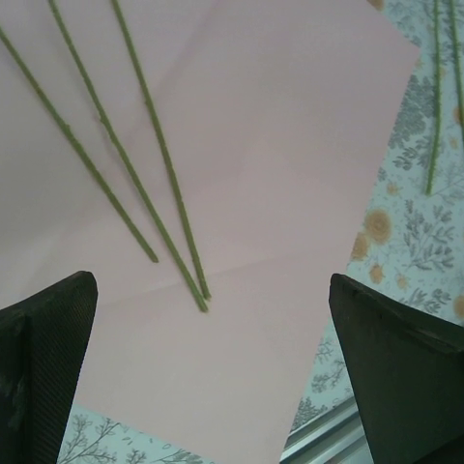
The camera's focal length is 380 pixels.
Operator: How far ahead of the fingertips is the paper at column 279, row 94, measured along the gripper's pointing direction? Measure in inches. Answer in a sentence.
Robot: The forward offset of the paper at column 279, row 94 from the gripper's fingertips along the tool axis is 11.5 in.
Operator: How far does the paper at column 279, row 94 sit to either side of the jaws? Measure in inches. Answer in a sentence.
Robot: For the fingers to line up with the paper at column 279, row 94, the hand should shift 2.8 in to the right.
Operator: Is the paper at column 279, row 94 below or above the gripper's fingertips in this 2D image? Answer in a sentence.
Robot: The paper at column 279, row 94 appears above the gripper's fingertips in the 2D image.
